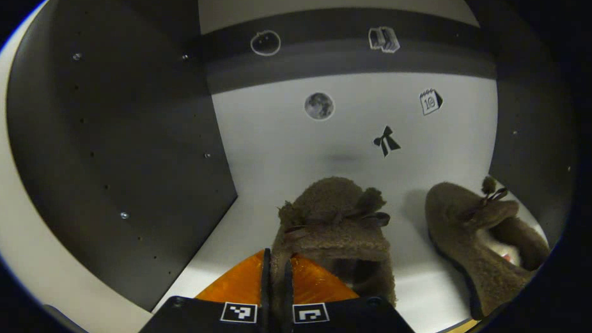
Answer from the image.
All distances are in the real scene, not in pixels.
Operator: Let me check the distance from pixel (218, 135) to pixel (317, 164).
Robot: 15.7 centimetres.
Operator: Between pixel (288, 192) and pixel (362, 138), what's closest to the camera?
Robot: Pixel (362, 138).
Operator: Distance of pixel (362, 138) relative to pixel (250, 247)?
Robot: 22.0 centimetres.
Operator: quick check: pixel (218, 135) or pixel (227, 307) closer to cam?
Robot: Pixel (227, 307).
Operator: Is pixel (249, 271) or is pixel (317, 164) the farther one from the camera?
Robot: Pixel (317, 164).
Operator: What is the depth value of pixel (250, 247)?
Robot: 22.7 centimetres.
